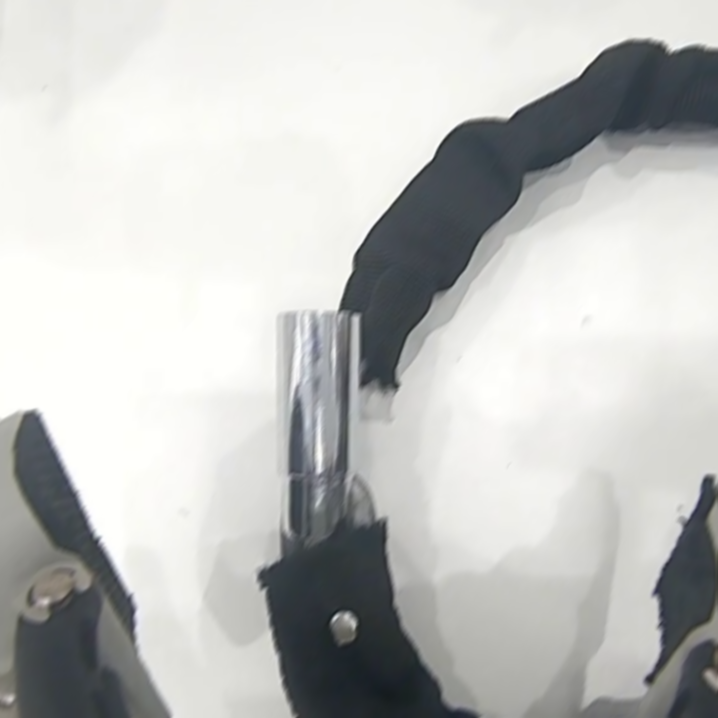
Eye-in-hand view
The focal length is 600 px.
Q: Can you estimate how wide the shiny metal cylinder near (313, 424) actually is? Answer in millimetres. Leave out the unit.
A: 16
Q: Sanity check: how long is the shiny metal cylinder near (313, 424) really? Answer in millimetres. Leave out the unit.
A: 50
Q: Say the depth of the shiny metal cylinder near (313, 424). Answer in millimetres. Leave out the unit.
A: 130
